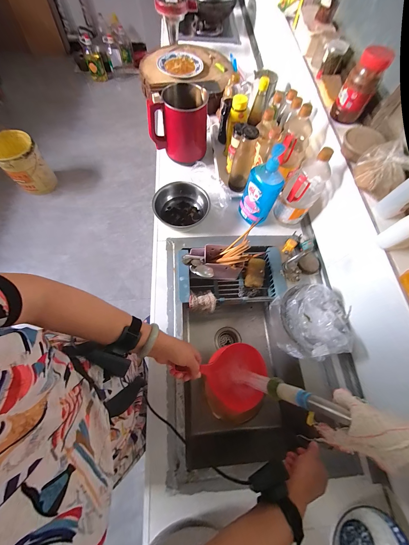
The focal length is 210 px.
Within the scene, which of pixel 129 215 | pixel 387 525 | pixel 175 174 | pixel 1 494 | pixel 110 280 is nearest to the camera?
pixel 1 494

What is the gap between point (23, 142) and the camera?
1630mm

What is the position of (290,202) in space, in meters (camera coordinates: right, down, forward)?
(0.296, -0.240, 0.721)

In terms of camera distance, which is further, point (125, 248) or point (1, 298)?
point (125, 248)

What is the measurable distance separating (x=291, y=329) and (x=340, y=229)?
0.375m

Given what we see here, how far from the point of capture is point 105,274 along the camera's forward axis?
1.536m

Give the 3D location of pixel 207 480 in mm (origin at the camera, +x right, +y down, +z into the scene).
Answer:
(7, 524, 529)

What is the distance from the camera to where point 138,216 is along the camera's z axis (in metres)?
1.772

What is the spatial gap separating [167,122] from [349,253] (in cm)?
80.1

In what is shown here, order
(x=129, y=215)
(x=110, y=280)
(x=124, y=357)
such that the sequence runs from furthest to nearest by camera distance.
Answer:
1. (x=129, y=215)
2. (x=110, y=280)
3. (x=124, y=357)

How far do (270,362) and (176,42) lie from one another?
1.742m

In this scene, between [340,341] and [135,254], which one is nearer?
[340,341]

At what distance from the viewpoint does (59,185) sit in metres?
1.920

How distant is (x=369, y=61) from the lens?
570mm

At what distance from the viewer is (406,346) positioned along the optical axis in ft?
1.730

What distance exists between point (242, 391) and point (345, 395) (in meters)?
0.277

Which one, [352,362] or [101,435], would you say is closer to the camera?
[101,435]

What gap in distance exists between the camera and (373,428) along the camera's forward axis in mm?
279

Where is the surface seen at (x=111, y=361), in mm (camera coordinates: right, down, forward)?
(-168, 162, 380)

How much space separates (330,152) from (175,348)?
650 millimetres

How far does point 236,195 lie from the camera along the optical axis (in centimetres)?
83.7

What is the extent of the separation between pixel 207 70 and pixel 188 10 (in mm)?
323

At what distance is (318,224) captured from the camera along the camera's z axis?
2.530 ft
